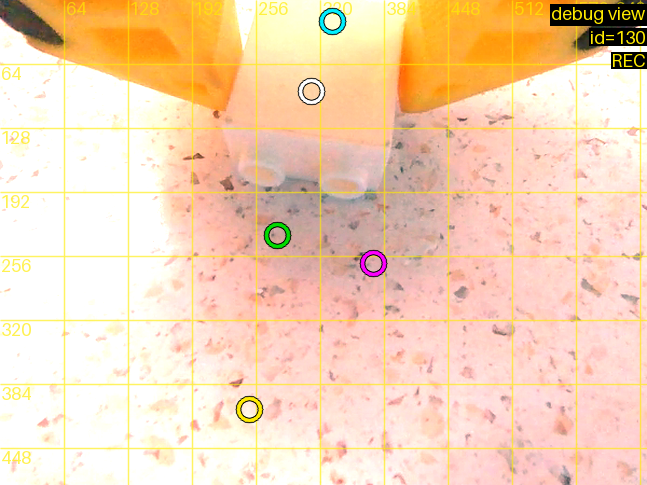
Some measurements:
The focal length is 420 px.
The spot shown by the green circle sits 9 centimeters from the camera.
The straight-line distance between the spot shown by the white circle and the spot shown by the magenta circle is 4 centimeters.
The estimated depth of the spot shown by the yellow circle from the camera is 7 centimeters.
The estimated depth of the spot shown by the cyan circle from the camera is 9 centimeters.
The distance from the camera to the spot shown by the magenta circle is 8 centimeters.
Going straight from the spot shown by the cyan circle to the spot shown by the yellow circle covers 8 centimeters.
